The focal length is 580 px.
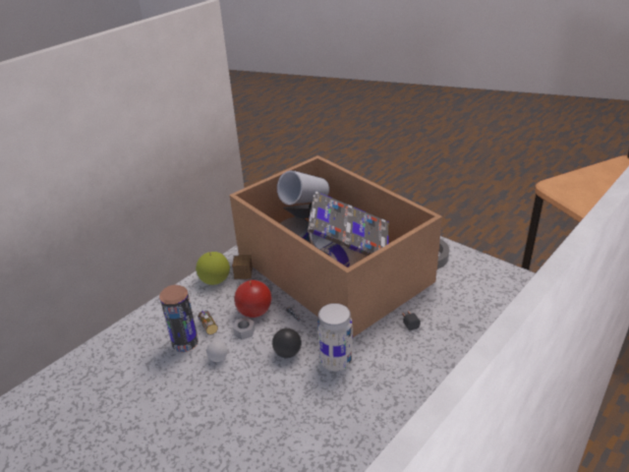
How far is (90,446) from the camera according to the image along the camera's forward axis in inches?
38.07

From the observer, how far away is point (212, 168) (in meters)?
1.75

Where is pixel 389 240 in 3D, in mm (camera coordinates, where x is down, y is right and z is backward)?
(10, 170, -1327)

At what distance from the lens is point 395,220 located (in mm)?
1282

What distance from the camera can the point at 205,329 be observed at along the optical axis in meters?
1.16

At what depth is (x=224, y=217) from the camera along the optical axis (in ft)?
6.13

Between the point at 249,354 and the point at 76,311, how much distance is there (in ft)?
2.19

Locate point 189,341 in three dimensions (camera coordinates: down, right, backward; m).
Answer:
(0.204, -0.242, -1.121)

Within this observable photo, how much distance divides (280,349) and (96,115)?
0.75 meters

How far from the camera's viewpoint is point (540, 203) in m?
1.90

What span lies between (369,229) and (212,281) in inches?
14.08

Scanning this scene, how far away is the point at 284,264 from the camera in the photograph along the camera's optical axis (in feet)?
4.00

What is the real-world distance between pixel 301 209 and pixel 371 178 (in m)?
1.67

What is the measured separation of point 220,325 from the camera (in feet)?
3.91

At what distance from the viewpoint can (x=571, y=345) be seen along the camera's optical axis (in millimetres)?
755

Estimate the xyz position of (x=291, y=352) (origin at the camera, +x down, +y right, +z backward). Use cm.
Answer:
(21.6, -4.3, -108.3)

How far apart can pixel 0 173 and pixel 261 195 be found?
57.7 centimetres

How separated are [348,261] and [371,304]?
0.344 feet
